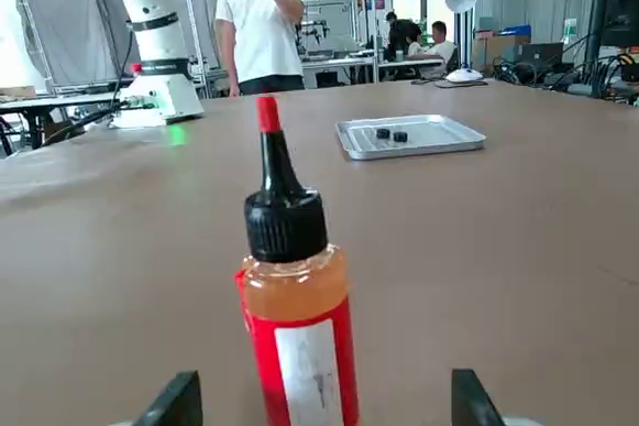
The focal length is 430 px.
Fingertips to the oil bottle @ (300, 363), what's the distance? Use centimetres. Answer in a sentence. The oil bottle @ (300, 363) is located 3.2 cm from the end effector's fingertips.
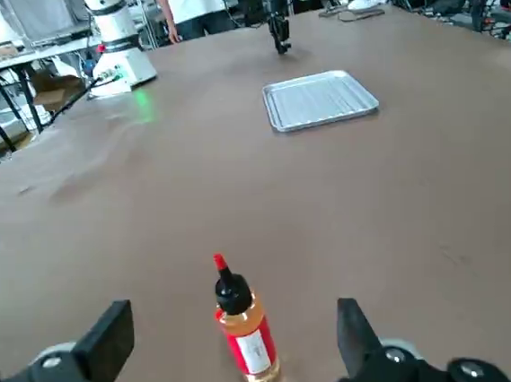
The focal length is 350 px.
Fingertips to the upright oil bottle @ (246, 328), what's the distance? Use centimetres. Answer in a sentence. The upright oil bottle @ (246, 328) is located 8.4 cm from the end effector's fingertips.
